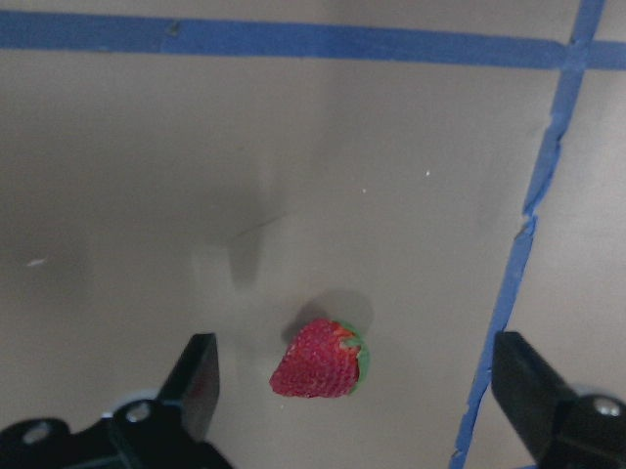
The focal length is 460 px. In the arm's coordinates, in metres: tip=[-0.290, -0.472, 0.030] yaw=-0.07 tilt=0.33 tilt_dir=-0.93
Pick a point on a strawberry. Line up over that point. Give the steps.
Strawberry: at (322, 359)
Going straight down, the gripper lands at: (333, 296)
Error right in the picture ~ -0.010 m
Error up in the picture ~ -0.011 m
Picture right, in the arm's axes = (cos(yaw), sin(yaw)) = (cos(-0.07), sin(-0.07)) = (0.998, -0.070)
Picture up, in the arm's axes = (-sin(yaw), cos(yaw)) = (0.070, 0.998)
Move = error right * picture right + error up * picture up = -0.010 * (0.998, -0.070) + (-0.011) * (0.070, 0.998) = (-0.011, -0.010) m
Target = tip + move = (-0.290, -0.472) + (-0.011, -0.010) = (-0.301, -0.482) m
Distance to move = sqrt((-0.011)**2 + (-0.010)**2) = 0.015 m
Lined up to begin with (within 0.02 m)? 0.015 < 0.02, so yes
